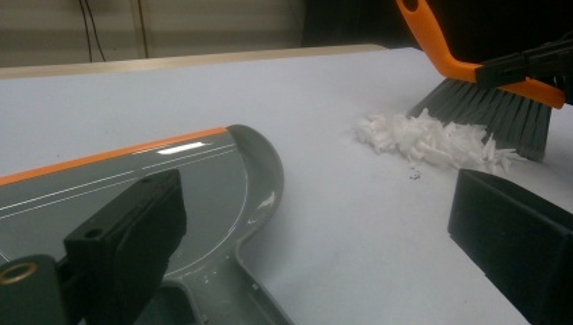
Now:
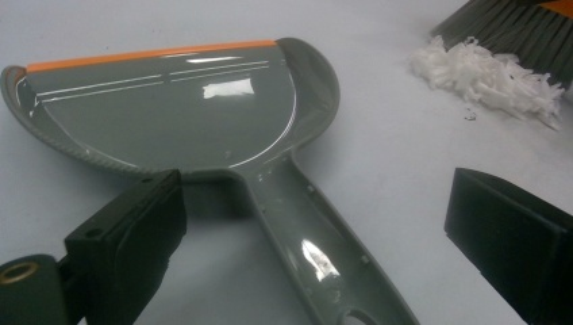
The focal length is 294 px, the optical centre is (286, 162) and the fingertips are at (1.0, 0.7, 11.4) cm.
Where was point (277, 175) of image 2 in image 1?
[223, 274]
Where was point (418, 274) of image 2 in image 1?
out of view
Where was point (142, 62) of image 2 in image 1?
[105, 164]
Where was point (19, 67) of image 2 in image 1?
out of view
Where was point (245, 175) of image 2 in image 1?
[187, 282]
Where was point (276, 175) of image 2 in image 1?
[221, 274]
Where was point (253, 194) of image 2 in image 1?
[194, 304]
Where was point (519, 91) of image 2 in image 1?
[455, 147]
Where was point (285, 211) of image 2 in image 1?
[233, 313]
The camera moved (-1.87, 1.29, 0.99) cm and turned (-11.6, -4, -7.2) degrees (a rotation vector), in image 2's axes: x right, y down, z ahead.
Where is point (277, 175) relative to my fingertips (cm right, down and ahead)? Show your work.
In image 1: (223, 274)
Lens distortion: small
With the camera's turn undone = (223, 274) rotated by (11.6, 4, 7.2) degrees = (238, 202)
Disparity in x = 238 - 277 = -39 px
Pixels from centre = 238 - 286 = -48 px
Depth = (focal length · move right - pixels from centre · move ahead) / disparity = (294 · (-1.87) - (-48) · 0.99) / (-39) = (-549.78 - (-47.52)) / (-39) = -502.26 / (-39) = 12.9 cm
Right of the camera = (x - centre x) · depth / focal length = (277 - 286) · 12.9 / 294 = -0.4 cm
Down from the camera = (y - centre y) · depth / focal length = (175 - 162) · 12.9 / 294 = 0.6 cm
From the fingertips = (right, down, depth) - fingertips = (-0.4, 0.6, 12.9) - (1.0, 0.7, 11.4) = (-1.4, -0.1, 1.5) cm
Between the fingers? no
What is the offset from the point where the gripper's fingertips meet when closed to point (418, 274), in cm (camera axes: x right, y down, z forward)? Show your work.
In image 1: out of view, so can't triangulate
Estimated depth ≈ 14.4 cm
Right of the camera = (x - centre x) · depth / focal length = (418 - 286) · 14.4 / 294 = 6.5 cm
Down from the camera = (y - centre y) · depth / focal length = (274 - 162) · 14.4 / 294 = 5.5 cm
From the fingertips = (right, down, depth) - fingertips = (6.5, 5.5, 14.4) - (1.0, 0.7, 11.4) = (5.5, 4.8, 3.0) cm
Between the fingers? no
